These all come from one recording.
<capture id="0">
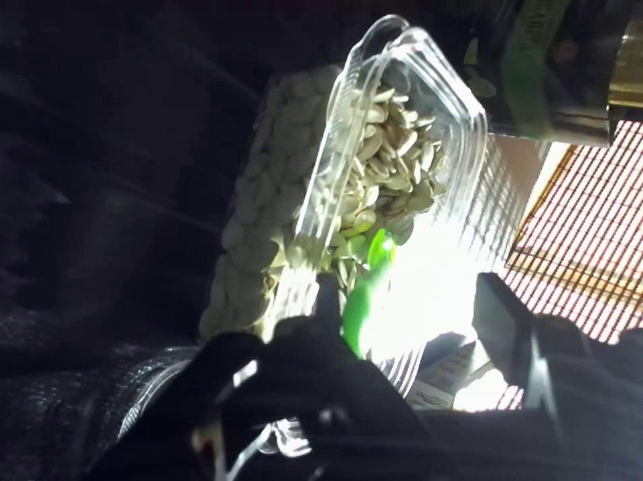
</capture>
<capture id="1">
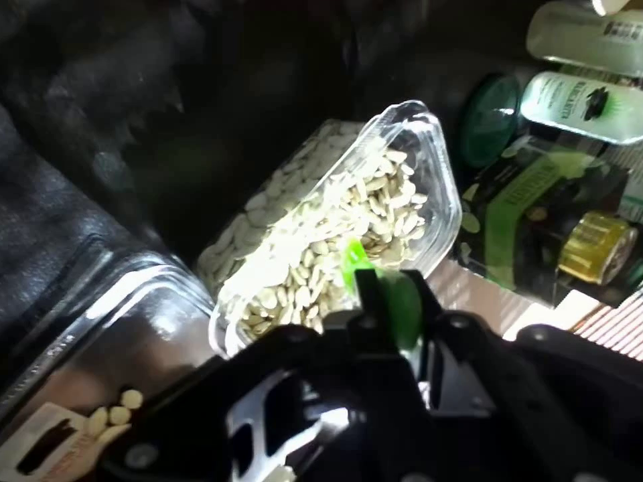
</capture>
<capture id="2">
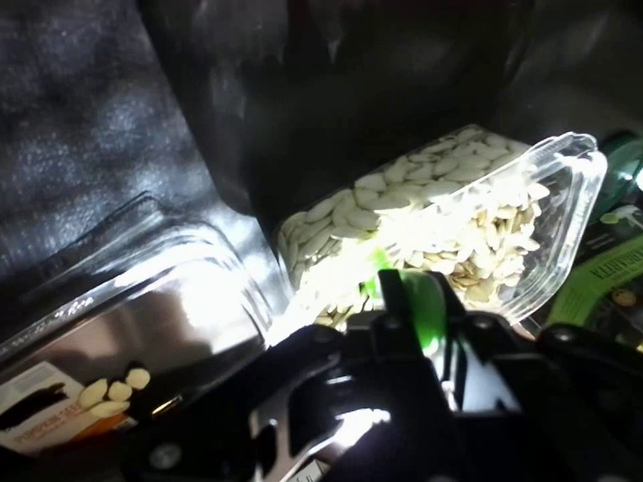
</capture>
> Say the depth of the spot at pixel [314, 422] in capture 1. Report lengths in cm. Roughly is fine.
12 centimeters, roughly.
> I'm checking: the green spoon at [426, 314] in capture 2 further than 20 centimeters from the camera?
No.
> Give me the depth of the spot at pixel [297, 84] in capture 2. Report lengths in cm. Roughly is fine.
Its depth is about 22 centimeters.
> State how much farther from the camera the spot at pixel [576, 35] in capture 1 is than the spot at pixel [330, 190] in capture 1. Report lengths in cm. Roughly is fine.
It's 15 centimeters deeper.
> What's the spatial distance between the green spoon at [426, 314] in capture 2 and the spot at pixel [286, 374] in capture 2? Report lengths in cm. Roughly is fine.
It's about 6 centimeters.
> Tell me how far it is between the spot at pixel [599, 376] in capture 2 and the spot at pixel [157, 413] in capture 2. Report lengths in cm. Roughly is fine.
Roughly 27 centimeters in a straight line.
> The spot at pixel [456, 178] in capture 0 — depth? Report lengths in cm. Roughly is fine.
Roughly 28 centimeters from the viewpoint.
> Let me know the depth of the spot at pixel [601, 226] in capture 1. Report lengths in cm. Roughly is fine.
Estimated at 42 centimeters.
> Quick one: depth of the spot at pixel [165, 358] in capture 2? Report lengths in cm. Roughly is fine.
That's 29 centimeters.
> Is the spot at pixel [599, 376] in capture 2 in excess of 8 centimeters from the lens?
Yes.
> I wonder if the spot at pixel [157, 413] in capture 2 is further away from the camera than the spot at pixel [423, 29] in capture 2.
Yes.
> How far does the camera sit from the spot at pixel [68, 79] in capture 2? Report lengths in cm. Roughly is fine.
That's 17 centimeters.
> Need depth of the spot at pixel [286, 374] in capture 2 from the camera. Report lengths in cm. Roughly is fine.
It's about 10 centimeters away.
